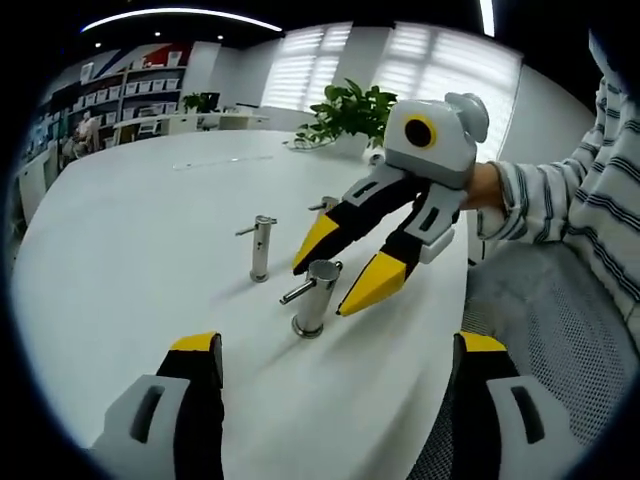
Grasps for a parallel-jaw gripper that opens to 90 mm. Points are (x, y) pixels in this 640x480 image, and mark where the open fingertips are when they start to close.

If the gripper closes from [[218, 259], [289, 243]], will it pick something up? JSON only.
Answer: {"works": true}

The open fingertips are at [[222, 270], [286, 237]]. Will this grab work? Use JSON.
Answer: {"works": true}

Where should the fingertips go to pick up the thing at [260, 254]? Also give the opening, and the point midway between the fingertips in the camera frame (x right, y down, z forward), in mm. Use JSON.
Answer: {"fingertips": [[242, 242], [275, 260]], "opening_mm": 38, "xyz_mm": [-65, 6, 172]}

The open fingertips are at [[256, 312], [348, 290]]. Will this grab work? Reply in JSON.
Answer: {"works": false, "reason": "blocked"}

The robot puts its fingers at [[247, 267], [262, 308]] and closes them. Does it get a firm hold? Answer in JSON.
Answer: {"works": false, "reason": "misses"}

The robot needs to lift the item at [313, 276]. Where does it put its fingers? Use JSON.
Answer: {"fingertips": [[301, 281], [327, 323]]}

